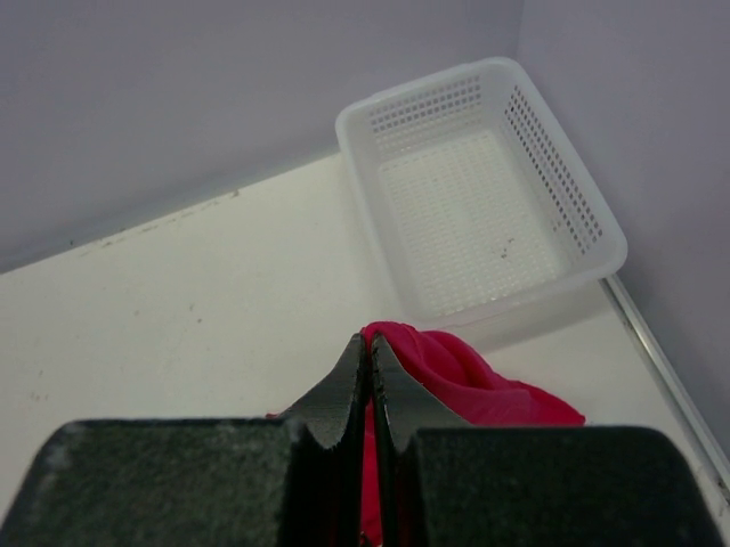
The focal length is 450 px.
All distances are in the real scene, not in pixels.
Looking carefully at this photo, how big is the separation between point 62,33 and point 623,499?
65.5 centimetres

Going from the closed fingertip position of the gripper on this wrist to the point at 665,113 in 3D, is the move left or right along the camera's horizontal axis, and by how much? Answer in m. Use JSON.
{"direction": "right", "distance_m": 0.284}

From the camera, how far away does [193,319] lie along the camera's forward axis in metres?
0.649

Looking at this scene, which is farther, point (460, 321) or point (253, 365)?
point (253, 365)

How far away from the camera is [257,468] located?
1.26 inches

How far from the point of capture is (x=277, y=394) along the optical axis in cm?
58.2

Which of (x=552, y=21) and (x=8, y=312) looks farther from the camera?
(x=8, y=312)

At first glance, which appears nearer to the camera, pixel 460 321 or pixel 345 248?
pixel 460 321

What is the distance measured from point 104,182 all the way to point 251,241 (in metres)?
0.242

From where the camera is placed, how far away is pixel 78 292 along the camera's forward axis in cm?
70.6

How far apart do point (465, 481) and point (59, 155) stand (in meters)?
0.763

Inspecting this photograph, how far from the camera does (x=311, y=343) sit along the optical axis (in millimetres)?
602

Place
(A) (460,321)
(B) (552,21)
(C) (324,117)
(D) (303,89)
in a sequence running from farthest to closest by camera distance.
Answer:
(C) (324,117), (D) (303,89), (B) (552,21), (A) (460,321)

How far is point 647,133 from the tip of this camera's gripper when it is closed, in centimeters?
46.1

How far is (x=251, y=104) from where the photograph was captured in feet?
2.080

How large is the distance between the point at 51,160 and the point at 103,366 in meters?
0.300

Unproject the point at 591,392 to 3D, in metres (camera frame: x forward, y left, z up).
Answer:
(0.517, -0.252, -0.130)

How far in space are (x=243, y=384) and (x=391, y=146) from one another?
0.404 m

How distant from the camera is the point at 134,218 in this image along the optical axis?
746mm

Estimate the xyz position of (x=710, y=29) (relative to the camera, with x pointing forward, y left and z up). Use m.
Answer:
(0.356, -0.269, 0.202)

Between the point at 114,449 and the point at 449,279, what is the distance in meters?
0.581

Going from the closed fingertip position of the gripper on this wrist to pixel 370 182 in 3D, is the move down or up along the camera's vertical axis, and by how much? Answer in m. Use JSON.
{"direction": "up", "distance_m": 0.154}

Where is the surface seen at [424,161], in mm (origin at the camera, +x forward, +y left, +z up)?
(682, -77, 182)

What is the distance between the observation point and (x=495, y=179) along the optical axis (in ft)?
2.127

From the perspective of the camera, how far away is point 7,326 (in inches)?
27.68

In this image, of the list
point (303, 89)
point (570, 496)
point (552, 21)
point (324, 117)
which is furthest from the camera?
point (324, 117)

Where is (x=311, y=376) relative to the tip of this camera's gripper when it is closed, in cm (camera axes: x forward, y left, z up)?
(43.5, 8.0, -10.7)
